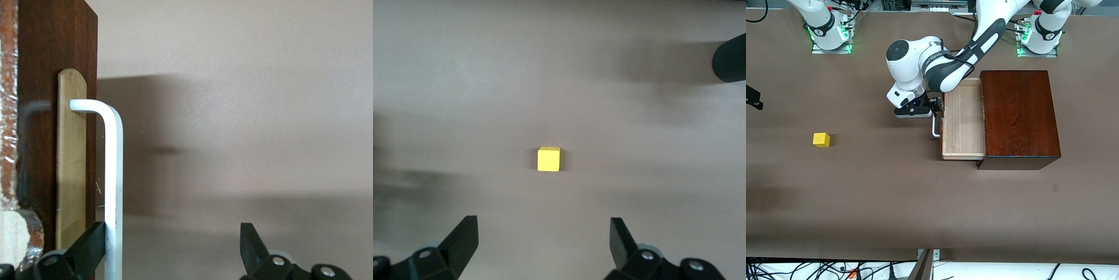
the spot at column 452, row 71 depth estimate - 55 cm
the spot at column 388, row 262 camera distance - 12 cm
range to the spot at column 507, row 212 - 60 cm
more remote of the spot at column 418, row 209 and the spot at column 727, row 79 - The spot at column 418, row 209
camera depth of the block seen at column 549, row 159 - 52 cm
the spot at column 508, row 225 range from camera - 60 cm
